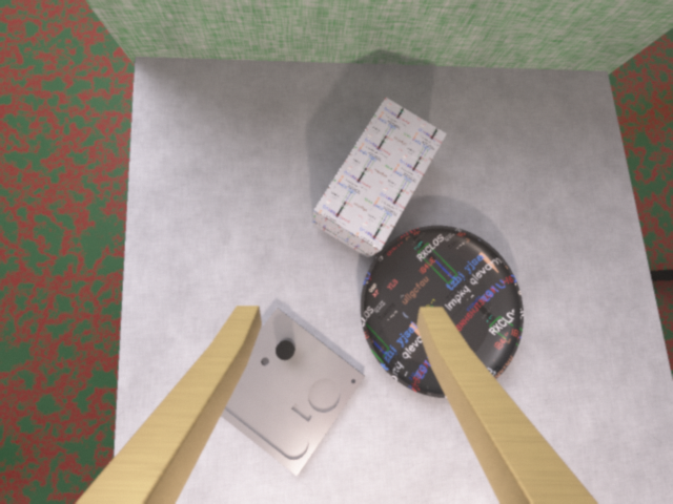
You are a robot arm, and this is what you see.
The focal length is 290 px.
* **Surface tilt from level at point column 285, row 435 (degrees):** 0°
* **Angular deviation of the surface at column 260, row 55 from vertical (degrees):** 2°
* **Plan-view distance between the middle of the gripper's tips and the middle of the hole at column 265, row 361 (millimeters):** 109 mm
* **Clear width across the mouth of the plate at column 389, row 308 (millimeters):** 233 mm
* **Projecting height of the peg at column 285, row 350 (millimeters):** 24 mm
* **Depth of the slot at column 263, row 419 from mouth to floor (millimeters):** 4 mm
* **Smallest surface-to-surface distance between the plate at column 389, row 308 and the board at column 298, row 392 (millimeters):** 30 mm
